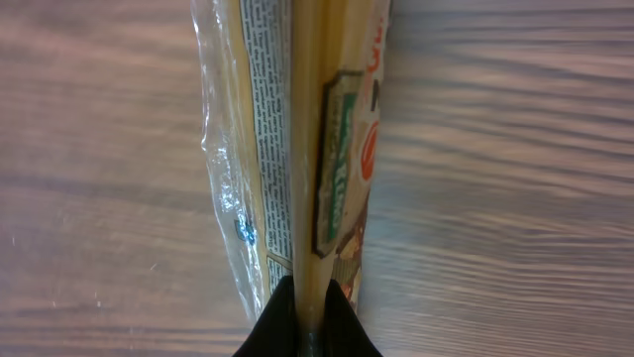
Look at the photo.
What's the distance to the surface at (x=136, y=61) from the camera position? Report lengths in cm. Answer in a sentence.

The camera is 13 centimetres from the surface at (x=136, y=61).

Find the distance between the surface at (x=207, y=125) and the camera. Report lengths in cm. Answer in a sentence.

It's 14 centimetres away.

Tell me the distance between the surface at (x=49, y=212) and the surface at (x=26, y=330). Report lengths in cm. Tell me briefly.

Just about 11 centimetres.

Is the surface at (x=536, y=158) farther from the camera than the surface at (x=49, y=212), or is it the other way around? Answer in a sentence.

The surface at (x=49, y=212) is farther.

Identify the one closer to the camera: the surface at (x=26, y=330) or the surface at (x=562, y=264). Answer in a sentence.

The surface at (x=562, y=264) is the nearer one.

